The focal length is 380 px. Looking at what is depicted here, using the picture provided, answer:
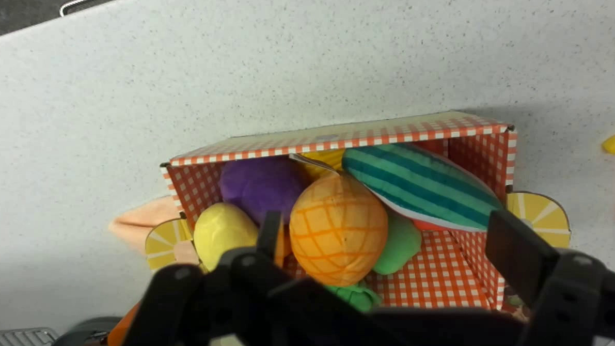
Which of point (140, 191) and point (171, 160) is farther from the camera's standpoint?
point (140, 191)

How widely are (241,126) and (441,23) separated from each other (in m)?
0.21

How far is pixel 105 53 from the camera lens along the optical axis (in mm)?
372

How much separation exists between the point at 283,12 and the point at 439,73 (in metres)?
0.15

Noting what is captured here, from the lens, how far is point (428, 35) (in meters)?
0.33

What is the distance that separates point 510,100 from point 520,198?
0.373 ft

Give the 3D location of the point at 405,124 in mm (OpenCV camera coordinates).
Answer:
(80, -39, 309)

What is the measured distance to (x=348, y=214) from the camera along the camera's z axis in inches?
11.04

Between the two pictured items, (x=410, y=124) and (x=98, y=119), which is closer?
(x=410, y=124)

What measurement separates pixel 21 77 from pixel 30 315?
39.9cm

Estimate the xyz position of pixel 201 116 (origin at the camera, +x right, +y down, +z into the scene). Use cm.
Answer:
(-10.9, -5.8, 39.1)

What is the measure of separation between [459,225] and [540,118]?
15.9cm

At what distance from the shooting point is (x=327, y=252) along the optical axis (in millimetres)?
284

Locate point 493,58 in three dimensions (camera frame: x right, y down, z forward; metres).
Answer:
(0.161, -0.099, 0.329)

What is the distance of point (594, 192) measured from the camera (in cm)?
37.8

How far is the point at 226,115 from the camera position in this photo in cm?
38.6

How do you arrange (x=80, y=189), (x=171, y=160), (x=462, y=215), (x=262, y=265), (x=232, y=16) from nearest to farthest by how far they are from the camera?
(x=262, y=265)
(x=462, y=215)
(x=171, y=160)
(x=232, y=16)
(x=80, y=189)

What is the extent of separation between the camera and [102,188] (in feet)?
1.49

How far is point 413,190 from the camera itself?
0.27 m

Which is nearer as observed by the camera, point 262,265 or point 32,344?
point 262,265

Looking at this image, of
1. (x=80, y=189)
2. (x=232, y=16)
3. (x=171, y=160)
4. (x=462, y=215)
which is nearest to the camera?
(x=462, y=215)

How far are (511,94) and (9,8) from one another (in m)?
1.59

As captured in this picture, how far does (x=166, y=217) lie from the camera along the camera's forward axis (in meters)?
0.45
